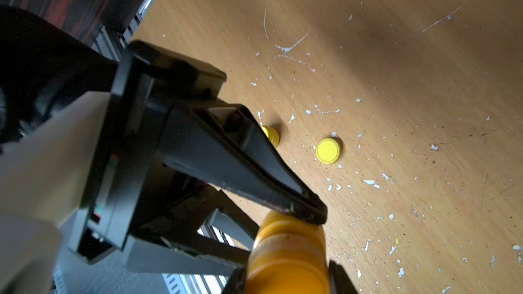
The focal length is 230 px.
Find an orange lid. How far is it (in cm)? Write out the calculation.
Position in the image: (287, 292)
Endpoints: (247, 260), (330, 282)
Apparent size = sqrt((330 - 247)^2 + (282 - 260)^2) = 86 px
Actual size: about 3.0 cm
Distance from the camera = focal length * actual size / apparent size = 230 * 3.0 / 86 = 8.0 cm
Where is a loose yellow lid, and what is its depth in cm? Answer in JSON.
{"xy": [328, 150], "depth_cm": 31.2}
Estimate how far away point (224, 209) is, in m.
0.144
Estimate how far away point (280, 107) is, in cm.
35.7
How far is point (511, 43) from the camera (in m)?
0.243
